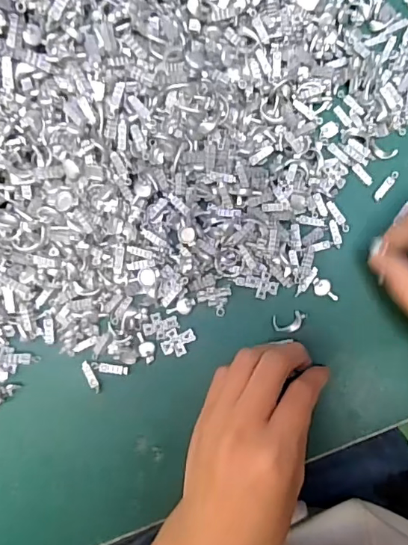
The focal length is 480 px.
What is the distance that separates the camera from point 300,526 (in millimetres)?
337

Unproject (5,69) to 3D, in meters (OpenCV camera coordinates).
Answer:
(-0.101, -0.105, 0.257)

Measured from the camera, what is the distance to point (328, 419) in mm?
291

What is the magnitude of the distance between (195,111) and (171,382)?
0.161 meters

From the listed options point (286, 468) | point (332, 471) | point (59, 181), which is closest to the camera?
point (286, 468)

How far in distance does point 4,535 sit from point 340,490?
0.802 feet

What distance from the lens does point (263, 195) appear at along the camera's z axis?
28.8 cm

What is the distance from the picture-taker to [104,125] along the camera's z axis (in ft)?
0.895

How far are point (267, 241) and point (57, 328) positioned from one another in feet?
0.454

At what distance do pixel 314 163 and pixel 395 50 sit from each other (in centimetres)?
9.0

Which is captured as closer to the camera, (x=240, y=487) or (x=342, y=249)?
(x=240, y=487)

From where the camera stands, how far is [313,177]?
11.53 inches

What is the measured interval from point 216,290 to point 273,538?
13.7 cm

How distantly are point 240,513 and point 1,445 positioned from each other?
0.522ft

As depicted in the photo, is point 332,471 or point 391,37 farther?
point 332,471

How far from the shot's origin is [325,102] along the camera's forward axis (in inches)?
11.69

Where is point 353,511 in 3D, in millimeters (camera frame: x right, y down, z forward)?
(107, 172, 337)

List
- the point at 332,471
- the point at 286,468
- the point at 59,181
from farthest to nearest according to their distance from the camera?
the point at 332,471 → the point at 59,181 → the point at 286,468

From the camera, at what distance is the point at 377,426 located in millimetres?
285

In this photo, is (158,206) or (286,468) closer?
(286,468)

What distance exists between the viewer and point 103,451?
301 mm

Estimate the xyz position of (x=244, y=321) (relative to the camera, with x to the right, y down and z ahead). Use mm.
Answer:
(26, 30, 296)

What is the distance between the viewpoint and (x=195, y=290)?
11.69 inches
